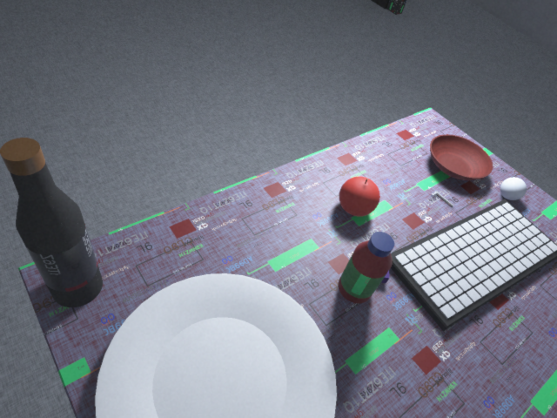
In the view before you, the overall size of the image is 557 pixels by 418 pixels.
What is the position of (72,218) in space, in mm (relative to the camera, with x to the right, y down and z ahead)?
(-207, 9, 407)

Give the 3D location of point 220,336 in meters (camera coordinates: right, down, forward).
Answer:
(-0.072, 0.158, 0.499)

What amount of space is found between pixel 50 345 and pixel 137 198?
101.3 centimetres

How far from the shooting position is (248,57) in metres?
2.184

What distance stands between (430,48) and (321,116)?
1202mm

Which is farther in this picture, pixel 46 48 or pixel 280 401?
pixel 46 48

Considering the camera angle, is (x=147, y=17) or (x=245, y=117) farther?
(x=147, y=17)

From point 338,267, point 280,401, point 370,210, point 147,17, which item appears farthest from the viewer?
point 147,17

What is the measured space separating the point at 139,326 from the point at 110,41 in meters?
1.999

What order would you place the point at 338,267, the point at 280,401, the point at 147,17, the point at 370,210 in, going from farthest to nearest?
1. the point at 147,17
2. the point at 370,210
3. the point at 338,267
4. the point at 280,401

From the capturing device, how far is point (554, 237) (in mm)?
718

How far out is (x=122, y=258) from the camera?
552 millimetres

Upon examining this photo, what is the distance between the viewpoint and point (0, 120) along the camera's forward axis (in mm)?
1571

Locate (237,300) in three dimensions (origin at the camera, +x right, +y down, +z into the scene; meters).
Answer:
(-0.054, 0.120, 0.527)

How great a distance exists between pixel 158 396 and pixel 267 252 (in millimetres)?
240

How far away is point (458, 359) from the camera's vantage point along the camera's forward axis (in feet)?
1.754

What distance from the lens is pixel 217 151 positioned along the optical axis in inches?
65.06

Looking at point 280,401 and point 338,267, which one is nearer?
point 280,401

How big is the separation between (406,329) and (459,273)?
13.5 cm

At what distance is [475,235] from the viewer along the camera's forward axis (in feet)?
2.183

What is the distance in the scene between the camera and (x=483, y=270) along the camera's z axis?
61.9 cm

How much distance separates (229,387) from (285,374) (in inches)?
2.64

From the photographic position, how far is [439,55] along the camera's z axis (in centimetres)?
257.7
